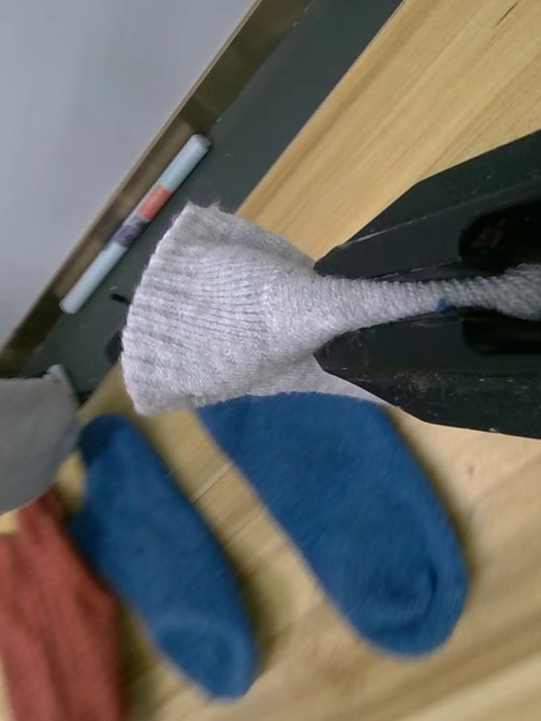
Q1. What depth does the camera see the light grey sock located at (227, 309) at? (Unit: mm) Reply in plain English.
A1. It's 93 millimeters away.

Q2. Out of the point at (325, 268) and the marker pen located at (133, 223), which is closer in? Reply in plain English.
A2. I'd say the point at (325, 268).

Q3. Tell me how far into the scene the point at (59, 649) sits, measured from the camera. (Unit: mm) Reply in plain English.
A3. Around 330 millimeters.

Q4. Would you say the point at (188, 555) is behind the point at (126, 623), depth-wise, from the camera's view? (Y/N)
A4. N

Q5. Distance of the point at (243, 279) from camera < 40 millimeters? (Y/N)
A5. N

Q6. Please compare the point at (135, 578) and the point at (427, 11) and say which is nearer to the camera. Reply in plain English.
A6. The point at (427, 11) is the nearer one.

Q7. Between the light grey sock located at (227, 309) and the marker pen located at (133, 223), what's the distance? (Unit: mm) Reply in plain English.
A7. Roughly 1118 millimeters.

